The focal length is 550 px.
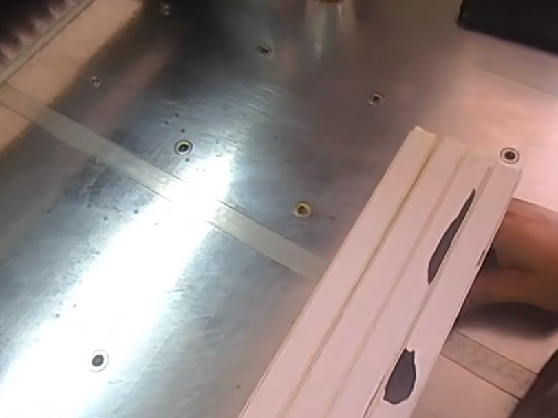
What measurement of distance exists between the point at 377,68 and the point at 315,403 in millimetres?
376

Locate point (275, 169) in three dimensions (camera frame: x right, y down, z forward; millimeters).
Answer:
(-3, -37, 504)

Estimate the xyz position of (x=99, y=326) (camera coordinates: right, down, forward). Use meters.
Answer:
(-0.143, 0.092, 0.458)

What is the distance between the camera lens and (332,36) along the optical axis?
577 millimetres

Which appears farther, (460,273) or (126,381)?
(126,381)

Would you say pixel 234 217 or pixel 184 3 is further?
pixel 184 3

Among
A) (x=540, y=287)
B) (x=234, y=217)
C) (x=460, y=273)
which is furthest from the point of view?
(x=234, y=217)

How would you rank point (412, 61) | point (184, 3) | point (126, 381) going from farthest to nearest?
point (184, 3) > point (412, 61) > point (126, 381)

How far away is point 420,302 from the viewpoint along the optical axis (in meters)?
0.273

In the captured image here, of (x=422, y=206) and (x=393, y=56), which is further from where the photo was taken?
(x=393, y=56)

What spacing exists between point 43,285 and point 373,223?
0.316 metres

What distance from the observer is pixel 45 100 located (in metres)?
0.565

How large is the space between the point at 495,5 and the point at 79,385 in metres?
0.515

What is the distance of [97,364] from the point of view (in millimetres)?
446

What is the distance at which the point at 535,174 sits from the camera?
47.4 centimetres

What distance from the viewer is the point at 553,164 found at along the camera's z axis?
47.7cm

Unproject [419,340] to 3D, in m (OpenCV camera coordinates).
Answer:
(0.067, 0.062, 0.265)

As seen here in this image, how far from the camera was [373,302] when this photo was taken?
10.83 inches

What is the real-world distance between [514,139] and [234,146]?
25.9 cm

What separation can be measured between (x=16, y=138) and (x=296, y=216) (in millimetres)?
292

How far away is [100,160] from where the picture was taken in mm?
529

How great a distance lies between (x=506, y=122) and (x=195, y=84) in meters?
0.307

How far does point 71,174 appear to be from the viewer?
526 mm
